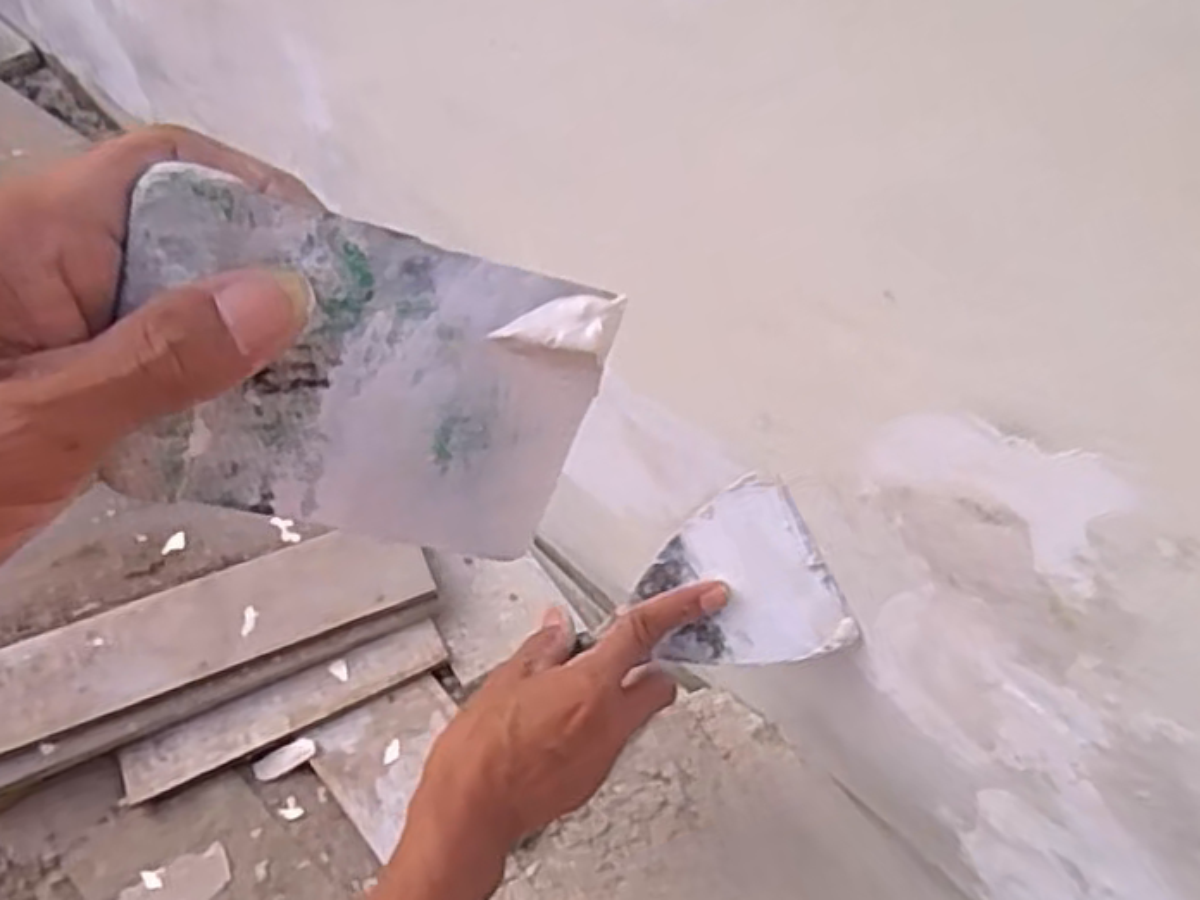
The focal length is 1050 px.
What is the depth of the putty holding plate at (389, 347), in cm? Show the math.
Endpoints: (117, 307), (572, 446)
Actual size ≈ 11.1 cm
Size in pixels = √((572 - 117)² + (446 - 307)²) = 476 px
Depth = focal length × actual size / size in pixels = 1050 × 11.1 / 476 = 24.5 cm
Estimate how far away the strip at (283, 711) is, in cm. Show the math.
Endpoints: (123, 780), (443, 643)
Actual size ≈ 20.9 cm
Size in pixels = √((443 - 123)² + (780 - 643)²) = 348 px
Depth = focal length × actual size / size in pixels = 1050 × 20.9 / 348 = 63.1 cm
